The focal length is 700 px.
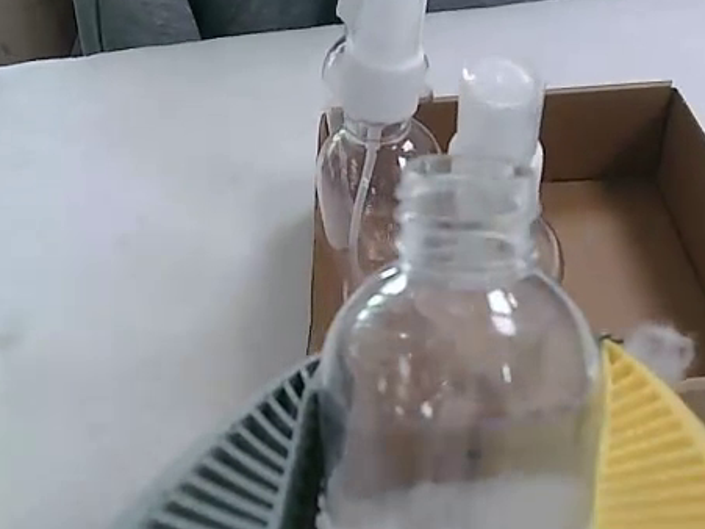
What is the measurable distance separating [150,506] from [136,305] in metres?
0.235

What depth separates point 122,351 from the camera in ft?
0.971

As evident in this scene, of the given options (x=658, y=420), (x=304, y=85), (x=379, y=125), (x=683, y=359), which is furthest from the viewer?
(x=304, y=85)

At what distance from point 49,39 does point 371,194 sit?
4.382 ft

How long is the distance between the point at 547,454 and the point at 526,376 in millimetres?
11

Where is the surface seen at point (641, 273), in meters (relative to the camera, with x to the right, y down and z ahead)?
(0.124, 0.004, 0.294)

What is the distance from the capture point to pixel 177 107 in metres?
0.418

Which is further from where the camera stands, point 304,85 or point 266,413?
point 304,85

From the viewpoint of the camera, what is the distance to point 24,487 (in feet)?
0.850

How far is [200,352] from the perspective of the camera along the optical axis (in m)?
0.292

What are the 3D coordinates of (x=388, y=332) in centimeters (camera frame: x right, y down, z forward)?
(0.5, 1.0, 10.2)

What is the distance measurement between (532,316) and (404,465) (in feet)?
0.092

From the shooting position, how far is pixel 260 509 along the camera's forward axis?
0.292 feet

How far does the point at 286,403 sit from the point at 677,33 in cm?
42.1

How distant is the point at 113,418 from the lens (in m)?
0.275

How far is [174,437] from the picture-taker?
0.266 metres

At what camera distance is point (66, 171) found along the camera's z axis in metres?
0.382

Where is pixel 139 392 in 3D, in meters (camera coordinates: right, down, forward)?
(-0.081, 0.049, 0.282)

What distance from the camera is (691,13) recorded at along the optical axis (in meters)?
0.443

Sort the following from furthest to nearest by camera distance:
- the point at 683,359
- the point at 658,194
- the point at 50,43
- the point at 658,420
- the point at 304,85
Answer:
the point at 50,43 > the point at 304,85 > the point at 658,194 > the point at 683,359 > the point at 658,420

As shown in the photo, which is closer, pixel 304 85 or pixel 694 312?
pixel 694 312

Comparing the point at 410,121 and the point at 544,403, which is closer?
the point at 544,403

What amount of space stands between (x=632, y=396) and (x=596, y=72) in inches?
13.65
